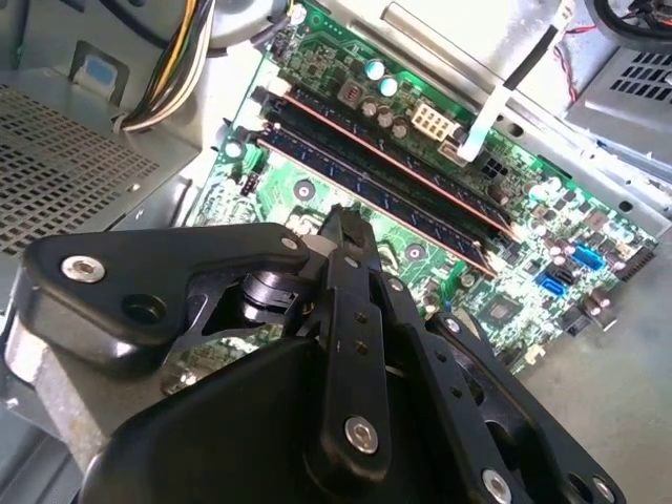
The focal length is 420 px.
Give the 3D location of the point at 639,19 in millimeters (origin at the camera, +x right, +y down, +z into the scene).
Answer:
(119, -90, 161)

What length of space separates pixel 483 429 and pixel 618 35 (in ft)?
0.544

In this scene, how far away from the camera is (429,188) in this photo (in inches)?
8.59

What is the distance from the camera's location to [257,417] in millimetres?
66

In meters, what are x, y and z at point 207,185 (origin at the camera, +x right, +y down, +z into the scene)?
(-0.071, -0.036, 0.230)

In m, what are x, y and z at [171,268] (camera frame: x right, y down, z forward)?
(-0.031, 0.003, 0.079)

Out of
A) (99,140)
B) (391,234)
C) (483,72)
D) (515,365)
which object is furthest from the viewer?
(515,365)

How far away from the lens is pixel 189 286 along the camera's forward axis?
3.17 inches

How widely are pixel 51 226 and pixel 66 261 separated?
0.075 m

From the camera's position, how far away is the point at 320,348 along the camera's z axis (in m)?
0.084

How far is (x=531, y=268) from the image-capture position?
25.0 cm

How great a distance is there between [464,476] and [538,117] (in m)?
0.211

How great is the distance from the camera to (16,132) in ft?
0.516

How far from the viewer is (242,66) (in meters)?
0.203

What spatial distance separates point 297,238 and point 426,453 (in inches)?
2.55

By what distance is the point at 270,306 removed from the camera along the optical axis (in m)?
0.108

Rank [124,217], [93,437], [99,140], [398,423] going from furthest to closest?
[99,140] > [124,217] > [398,423] > [93,437]

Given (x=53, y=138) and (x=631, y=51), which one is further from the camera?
(x=631, y=51)

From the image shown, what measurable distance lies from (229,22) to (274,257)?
0.502 feet

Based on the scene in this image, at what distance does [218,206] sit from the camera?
0.775ft

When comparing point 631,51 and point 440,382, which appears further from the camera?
point 631,51

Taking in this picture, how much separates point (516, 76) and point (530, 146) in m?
0.048

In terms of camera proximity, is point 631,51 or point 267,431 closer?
point 267,431
